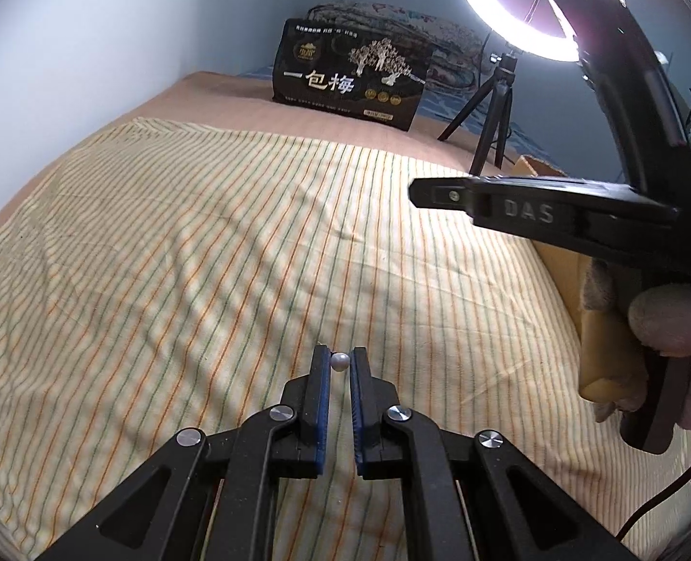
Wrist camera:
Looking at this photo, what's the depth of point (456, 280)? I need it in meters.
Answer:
Point (456, 280) sits about 0.209 meters away.
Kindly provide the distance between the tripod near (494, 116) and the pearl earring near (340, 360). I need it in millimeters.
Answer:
Best guess: 400 millimeters.
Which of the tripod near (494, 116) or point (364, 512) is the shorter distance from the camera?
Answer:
It's point (364, 512).
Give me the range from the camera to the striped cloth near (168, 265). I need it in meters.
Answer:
0.163 meters, roughly.
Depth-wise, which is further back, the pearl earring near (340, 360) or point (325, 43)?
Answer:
That's point (325, 43).
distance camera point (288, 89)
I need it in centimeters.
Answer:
Looks like 39.6 centimeters.
